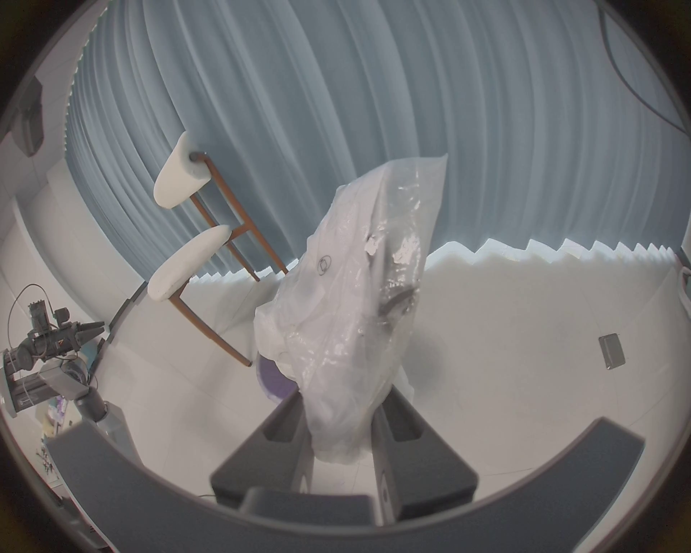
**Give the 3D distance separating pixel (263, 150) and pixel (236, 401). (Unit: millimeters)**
About 956 millimetres.

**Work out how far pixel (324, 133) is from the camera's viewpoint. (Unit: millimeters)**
About 539 millimetres.

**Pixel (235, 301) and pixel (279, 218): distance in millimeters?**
About 591 millimetres.

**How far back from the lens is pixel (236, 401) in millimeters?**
About 563 millimetres.

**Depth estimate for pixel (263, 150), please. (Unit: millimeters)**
About 588 millimetres.

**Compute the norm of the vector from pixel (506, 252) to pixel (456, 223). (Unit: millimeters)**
About 259 millimetres.

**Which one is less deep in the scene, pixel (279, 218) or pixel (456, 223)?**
Pixel (456, 223).

